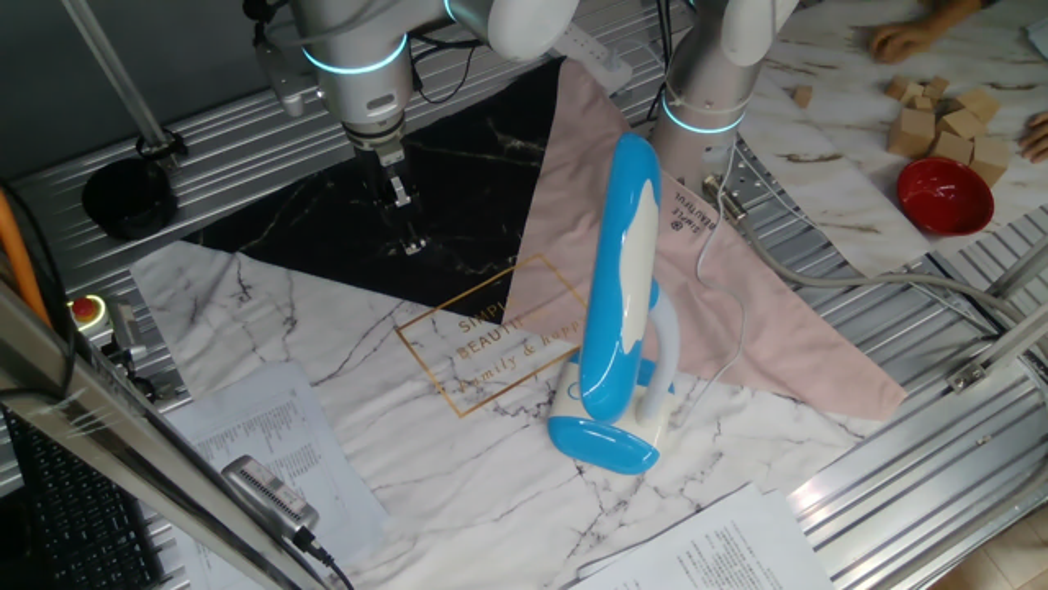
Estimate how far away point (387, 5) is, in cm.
66.3
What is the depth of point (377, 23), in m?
0.673
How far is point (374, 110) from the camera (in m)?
0.755
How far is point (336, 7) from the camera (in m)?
0.641
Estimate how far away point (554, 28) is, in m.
0.676
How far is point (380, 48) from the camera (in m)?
0.696
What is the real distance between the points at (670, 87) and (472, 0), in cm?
51.2
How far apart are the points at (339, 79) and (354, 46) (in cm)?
5.3
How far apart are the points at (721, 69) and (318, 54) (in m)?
0.552
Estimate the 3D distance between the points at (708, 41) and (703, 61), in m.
0.032
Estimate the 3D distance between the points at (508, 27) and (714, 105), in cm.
50.5
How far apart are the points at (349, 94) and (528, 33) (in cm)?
19.1
